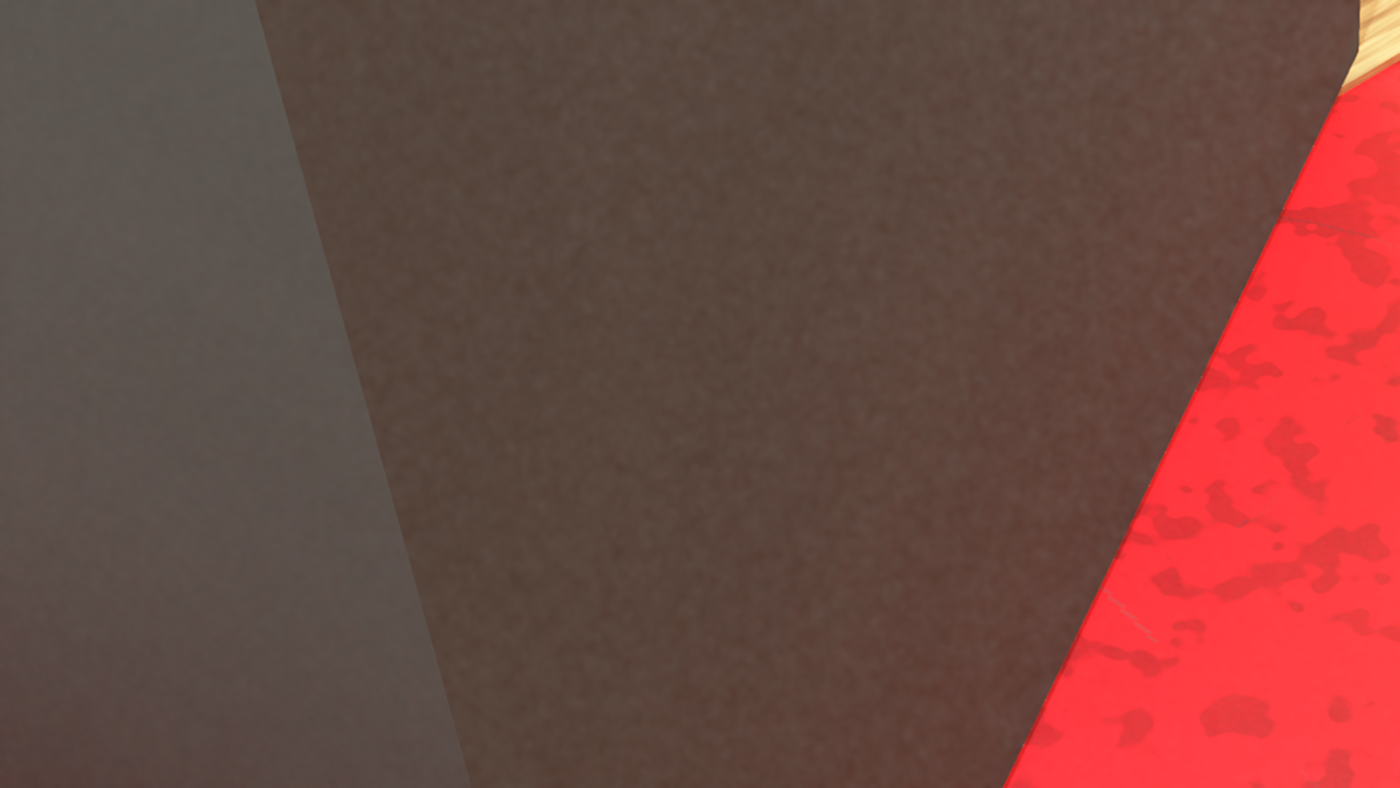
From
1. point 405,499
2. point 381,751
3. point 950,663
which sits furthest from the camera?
point 950,663

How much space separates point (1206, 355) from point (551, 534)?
0.654 ft

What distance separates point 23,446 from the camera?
0.210 meters

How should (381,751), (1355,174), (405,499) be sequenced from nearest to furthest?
(405,499)
(381,751)
(1355,174)

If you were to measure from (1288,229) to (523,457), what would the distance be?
237mm

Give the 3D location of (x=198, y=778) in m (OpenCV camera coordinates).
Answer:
(-0.041, 0.032, 0.231)

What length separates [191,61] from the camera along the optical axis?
0.173 metres

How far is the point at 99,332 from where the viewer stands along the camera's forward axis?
0.196m

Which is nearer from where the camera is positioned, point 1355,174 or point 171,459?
point 171,459

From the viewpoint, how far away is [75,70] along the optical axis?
7.03 inches

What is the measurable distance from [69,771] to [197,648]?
0.029 m

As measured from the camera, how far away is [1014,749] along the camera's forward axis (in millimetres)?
347

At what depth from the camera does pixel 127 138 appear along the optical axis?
181mm

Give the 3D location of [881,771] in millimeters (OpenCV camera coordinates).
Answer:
(19, 41, 302)

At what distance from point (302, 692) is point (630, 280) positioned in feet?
0.134

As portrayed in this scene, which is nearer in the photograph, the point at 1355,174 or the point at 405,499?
the point at 405,499

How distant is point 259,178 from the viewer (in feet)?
0.583

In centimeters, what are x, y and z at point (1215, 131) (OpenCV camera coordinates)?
(6.9, -3.5, 37.9)

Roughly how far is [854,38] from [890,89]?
0.012 metres

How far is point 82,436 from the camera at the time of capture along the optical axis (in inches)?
8.09

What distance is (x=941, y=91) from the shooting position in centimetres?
27.8
